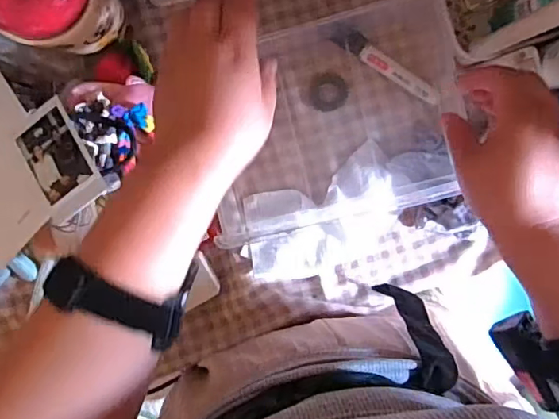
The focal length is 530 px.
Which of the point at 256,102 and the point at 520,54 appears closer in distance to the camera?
the point at 256,102

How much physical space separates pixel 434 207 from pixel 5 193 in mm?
375

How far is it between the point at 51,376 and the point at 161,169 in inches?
5.11

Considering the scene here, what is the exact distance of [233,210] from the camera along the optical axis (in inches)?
19.93

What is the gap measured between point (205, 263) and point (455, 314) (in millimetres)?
311

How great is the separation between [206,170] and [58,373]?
5.51 inches

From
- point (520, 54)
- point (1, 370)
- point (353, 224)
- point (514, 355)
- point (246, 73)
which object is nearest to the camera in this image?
point (1, 370)

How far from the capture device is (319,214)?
0.503m

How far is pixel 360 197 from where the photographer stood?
1.647 ft

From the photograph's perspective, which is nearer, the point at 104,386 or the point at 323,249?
the point at 104,386

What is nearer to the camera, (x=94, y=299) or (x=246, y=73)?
(x=94, y=299)

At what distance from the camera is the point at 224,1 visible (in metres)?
0.350

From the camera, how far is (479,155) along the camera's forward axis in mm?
374

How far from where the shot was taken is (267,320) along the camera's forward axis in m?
0.513

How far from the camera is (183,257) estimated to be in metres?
0.327

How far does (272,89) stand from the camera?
1.228ft

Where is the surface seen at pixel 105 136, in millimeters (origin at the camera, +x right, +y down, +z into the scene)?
(-140, -58, 430)

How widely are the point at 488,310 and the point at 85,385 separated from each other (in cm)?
47.4

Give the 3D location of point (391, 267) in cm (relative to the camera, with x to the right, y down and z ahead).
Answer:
(11.0, 5.6, 52.2)

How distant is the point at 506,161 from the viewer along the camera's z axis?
14.20 inches

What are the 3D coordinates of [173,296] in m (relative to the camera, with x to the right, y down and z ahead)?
(-0.065, 0.053, 0.327)

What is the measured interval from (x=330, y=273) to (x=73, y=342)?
0.288 meters

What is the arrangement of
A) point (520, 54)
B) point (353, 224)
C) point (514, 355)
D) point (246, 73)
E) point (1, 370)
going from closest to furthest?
point (1, 370), point (246, 73), point (514, 355), point (520, 54), point (353, 224)
